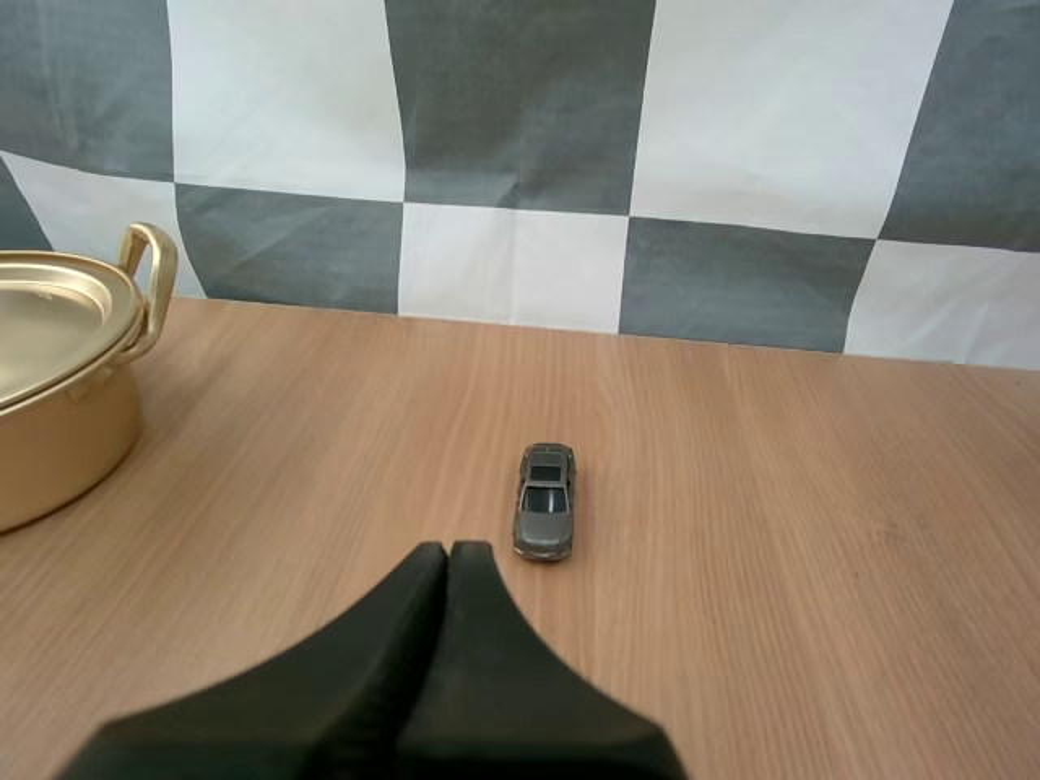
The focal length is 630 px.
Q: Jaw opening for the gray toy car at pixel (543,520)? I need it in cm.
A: about 2.5 centimetres
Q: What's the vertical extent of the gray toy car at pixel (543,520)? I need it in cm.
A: about 2.3 centimetres
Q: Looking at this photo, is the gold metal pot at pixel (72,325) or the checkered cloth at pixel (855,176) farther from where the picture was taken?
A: the checkered cloth
